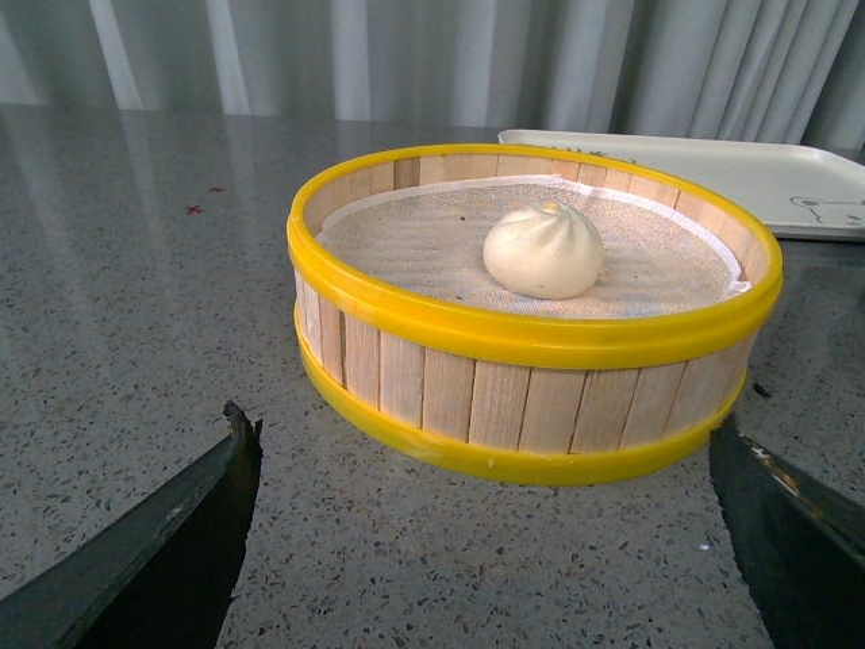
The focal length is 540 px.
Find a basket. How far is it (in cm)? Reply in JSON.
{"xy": [506, 398], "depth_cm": 17.7}
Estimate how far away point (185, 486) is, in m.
0.080
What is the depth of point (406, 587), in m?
0.160
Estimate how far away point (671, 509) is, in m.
0.191
